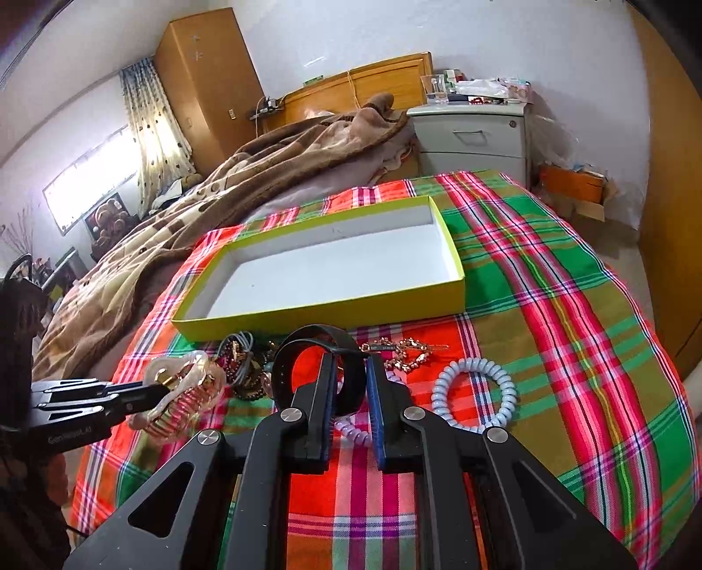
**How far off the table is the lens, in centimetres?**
Roughly 15.6 centimeters

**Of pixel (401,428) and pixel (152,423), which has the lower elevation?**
Pixel (152,423)

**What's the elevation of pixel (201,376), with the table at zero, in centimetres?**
Roughly 4.1 centimeters

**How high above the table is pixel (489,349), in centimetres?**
Roughly 0.0 centimeters

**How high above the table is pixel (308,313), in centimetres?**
Roughly 2.4 centimeters

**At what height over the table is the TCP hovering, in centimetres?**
Roughly 4.6 centimeters

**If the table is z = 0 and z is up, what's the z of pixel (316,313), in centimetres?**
Roughly 2.3 centimeters

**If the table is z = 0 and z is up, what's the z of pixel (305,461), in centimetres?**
Roughly 8.9 centimeters

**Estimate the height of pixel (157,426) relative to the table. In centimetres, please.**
Roughly 3.6 centimeters

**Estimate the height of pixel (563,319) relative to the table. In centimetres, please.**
Roughly 0.0 centimeters

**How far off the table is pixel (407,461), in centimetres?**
Roughly 8.0 centimeters

